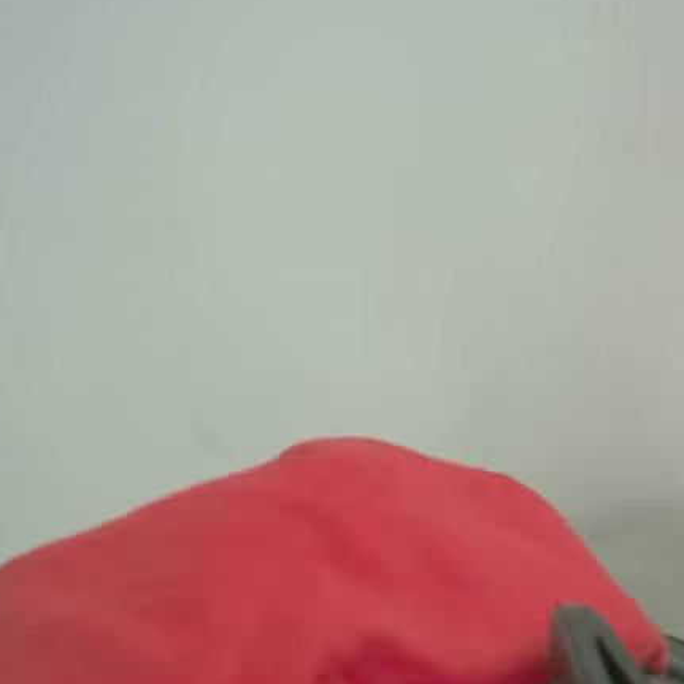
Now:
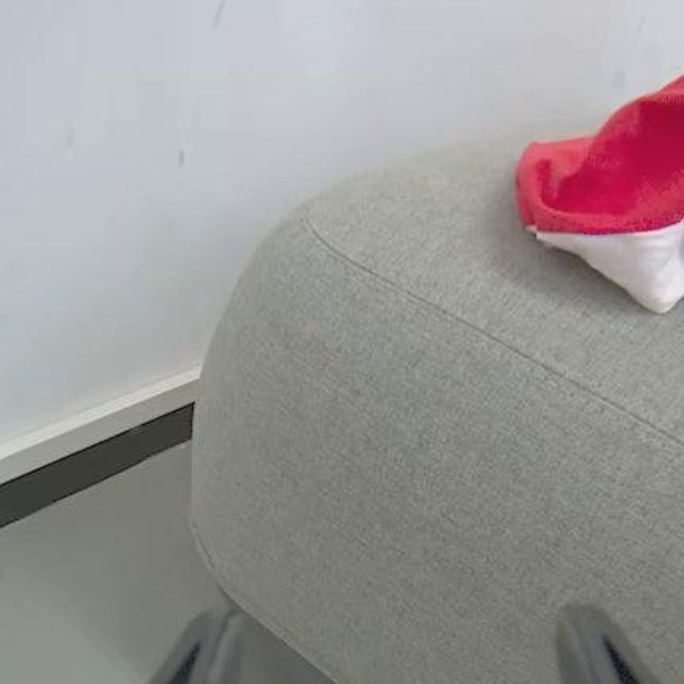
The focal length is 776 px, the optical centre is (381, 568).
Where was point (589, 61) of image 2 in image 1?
[628, 478]
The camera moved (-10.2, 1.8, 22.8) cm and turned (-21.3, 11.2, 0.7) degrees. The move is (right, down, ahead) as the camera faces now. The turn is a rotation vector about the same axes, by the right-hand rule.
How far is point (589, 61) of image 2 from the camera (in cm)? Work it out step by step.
In image 1: (628, 478)
Lens distortion: too large to triangulate
Estimated depth ≈ 93.7 cm
